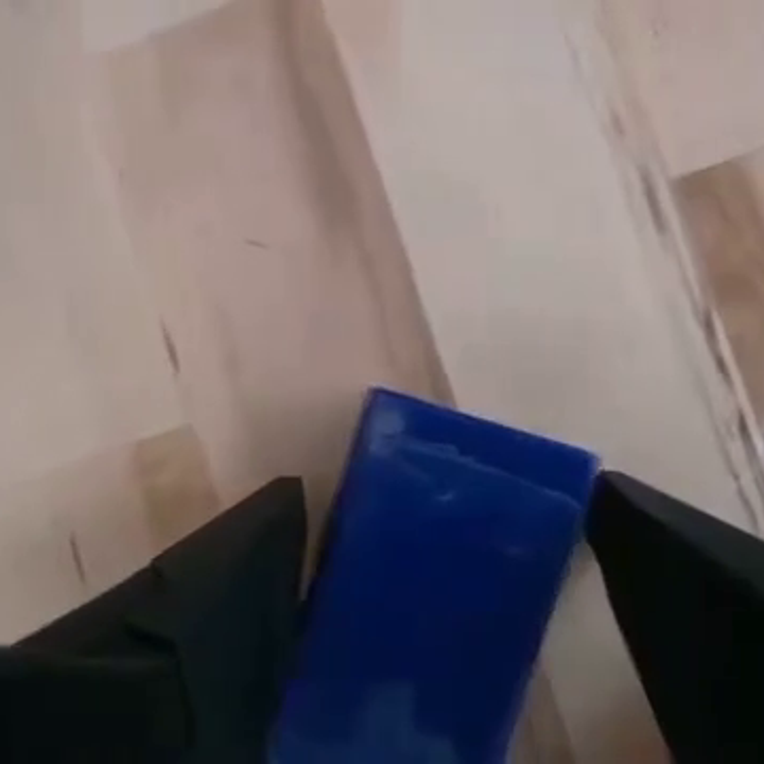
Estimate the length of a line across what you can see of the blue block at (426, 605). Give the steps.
Physical size: about 2.9 cm
Opposite edges: (320, 573), (539, 640)
Size in the image = sqrt((539 - 320)^2 + (640 - 573)^2) = 229 px
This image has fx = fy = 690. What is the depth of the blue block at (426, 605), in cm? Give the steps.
Depth = focal length * physical size / size in the image = 690 * 2.9 / 229 = 8.7 cm
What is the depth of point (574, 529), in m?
0.088
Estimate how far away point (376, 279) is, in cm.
10.1
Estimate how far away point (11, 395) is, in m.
0.105
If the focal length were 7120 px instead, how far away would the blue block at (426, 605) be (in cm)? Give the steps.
Depth = focal length * physical size / size in the image = 7120 * 2.9 / 229 = 90.2 cm
